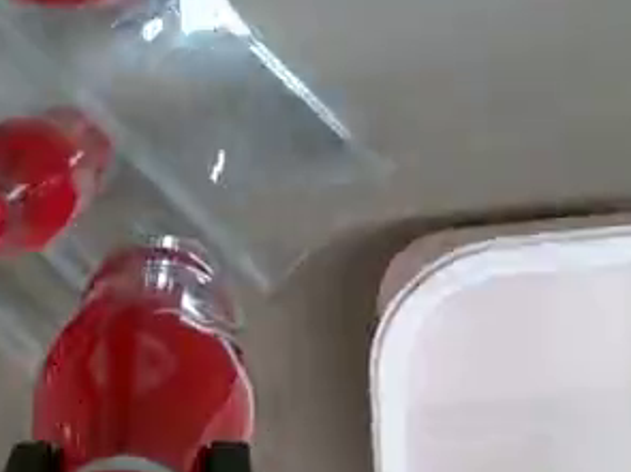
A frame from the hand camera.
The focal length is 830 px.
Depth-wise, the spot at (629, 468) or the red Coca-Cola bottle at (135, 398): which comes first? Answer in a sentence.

For the spot at (629, 468) versus the red Coca-Cola bottle at (135, 398), closer to the camera is the red Coca-Cola bottle at (135, 398).

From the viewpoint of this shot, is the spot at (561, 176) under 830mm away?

Yes.

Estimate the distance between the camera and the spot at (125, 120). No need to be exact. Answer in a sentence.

The camera sees the spot at (125, 120) at a depth of 497mm.

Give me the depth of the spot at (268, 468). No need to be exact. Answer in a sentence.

In camera coordinates, the spot at (268, 468) has a depth of 559mm.

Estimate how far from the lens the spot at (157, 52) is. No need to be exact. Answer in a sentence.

Looking through the camera, the spot at (157, 52) is about 489mm away.

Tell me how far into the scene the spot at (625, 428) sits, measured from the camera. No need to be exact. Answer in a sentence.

Seen from the camera, the spot at (625, 428) lies at a depth of 571mm.

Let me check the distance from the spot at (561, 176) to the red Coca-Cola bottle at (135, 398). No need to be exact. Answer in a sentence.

The segment joining the spot at (561, 176) and the red Coca-Cola bottle at (135, 398) has a length of 421mm.

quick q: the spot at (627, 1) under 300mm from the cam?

No.

